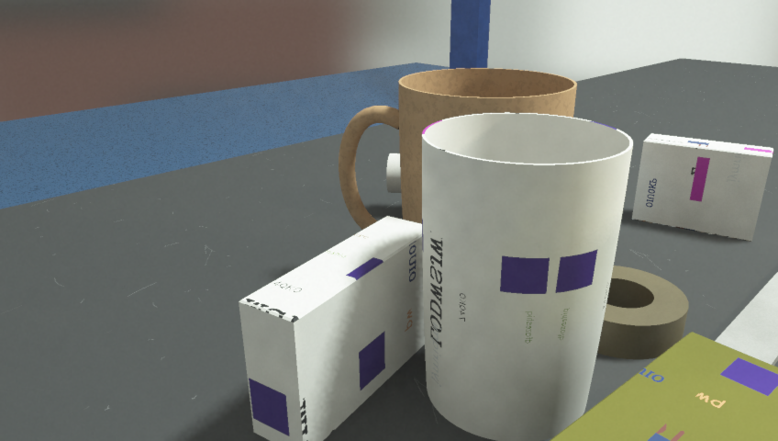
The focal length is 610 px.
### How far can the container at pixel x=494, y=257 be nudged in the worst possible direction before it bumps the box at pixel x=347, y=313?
Approx. 9 mm.

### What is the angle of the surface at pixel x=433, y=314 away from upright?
Approx. 2 deg.

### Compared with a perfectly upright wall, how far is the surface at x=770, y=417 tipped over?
Approx. 90 deg.

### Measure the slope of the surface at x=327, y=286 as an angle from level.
Approx. 0 deg.

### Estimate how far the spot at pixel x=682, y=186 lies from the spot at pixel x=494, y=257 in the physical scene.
Approx. 280 mm.

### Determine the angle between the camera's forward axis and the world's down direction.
Approx. 68 deg.

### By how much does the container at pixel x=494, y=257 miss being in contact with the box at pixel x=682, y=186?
Approx. 199 mm.

